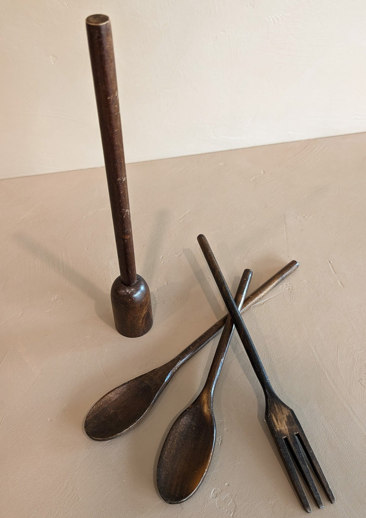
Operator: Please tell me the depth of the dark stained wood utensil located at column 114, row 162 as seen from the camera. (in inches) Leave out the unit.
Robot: 22.8
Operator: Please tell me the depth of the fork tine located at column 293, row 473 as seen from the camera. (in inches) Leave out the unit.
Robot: 23.4
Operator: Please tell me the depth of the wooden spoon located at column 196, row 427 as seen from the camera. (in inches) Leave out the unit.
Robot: 24.6
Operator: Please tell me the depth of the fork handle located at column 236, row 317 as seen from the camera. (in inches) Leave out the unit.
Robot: 26.9
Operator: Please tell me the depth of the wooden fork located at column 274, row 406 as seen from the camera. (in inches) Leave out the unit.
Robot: 24.8
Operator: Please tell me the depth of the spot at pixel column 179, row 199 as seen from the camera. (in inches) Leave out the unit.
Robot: 35.0
